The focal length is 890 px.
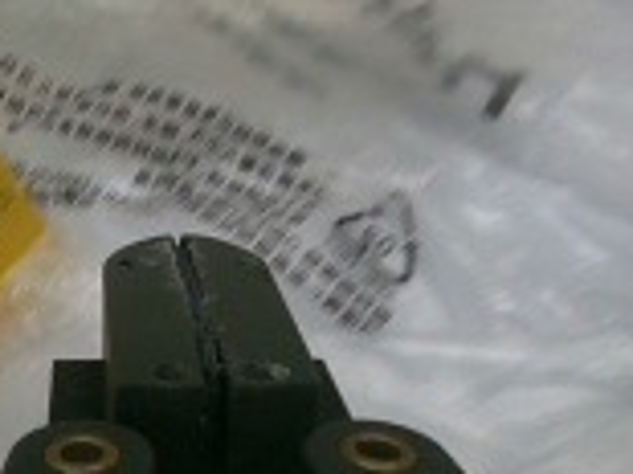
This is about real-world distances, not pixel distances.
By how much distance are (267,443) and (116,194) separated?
3.43 inches

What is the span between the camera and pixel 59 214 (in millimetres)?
157

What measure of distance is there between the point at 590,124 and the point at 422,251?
0.04m

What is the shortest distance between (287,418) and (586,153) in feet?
0.32

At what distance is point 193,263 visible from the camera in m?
0.11

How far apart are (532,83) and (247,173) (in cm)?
5.1

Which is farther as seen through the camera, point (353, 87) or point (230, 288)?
point (353, 87)

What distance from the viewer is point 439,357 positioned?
5.84 inches

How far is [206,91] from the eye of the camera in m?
0.16

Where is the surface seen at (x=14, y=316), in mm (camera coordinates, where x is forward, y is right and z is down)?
(151, -54, 14)

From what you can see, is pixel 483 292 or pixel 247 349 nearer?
pixel 247 349

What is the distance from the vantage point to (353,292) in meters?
0.15

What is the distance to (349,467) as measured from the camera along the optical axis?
7.3 cm

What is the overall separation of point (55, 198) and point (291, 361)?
0.09 metres

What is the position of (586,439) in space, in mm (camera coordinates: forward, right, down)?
(144, 40, 31)

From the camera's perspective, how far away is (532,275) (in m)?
0.15

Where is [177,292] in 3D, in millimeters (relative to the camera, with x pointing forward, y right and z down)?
(98, -16, 6)

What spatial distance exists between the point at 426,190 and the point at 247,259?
2.15 inches

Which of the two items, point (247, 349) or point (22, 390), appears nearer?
point (247, 349)

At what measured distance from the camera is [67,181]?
6.20 inches

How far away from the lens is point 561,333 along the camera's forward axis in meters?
0.15
